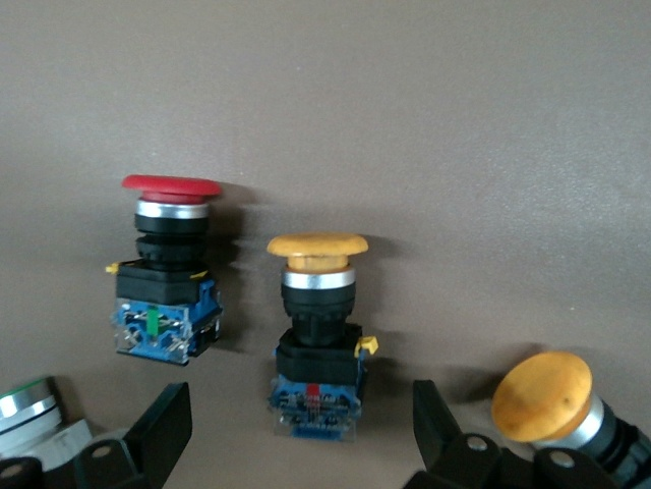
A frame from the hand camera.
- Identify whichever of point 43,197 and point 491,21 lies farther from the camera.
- Point 43,197
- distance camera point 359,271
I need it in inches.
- 6.7 in
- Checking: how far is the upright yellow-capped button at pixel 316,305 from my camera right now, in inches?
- 5.6 in
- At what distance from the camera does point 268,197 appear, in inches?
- 6.9 in
